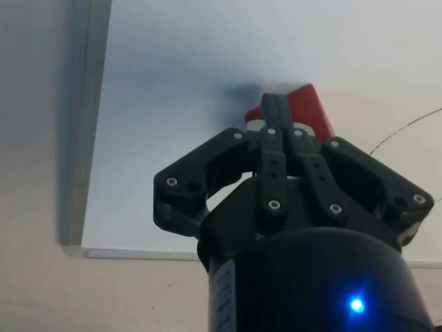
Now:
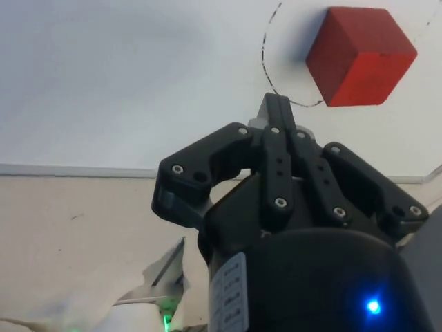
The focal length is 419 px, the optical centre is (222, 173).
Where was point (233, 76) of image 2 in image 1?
hidden
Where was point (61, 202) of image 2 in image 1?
[163, 274]
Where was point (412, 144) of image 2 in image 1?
out of view
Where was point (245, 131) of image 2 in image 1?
moved
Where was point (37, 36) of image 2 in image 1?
hidden
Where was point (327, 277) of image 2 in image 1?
on the gripper
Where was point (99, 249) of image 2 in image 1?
[186, 310]
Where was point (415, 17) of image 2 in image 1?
out of view
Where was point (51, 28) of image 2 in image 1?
hidden
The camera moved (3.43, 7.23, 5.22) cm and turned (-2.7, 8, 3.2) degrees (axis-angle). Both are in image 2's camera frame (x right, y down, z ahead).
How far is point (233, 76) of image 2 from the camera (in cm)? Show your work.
In image 1: hidden, so can't triangulate
Estimated depth ≈ 33.8 cm
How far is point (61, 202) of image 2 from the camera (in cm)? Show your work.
In image 1: (163, 274)
Lens distortion: small
Without the rotation = (163, 274) rotated by (2.7, -8, -3.2) degrees = (108, 261)
Disparity in y = 261 - 202 = 59 px
Pixels from centre = 261 - 173 = 88 px
Depth = (focal length · move down - pixels from centre · move ahead) / disparity = (419 · 7.23 - 88 · 5.22) / 59 = (3029.37 - 459.36) / 59 = 2570.01 / 59 = 43.6 cm
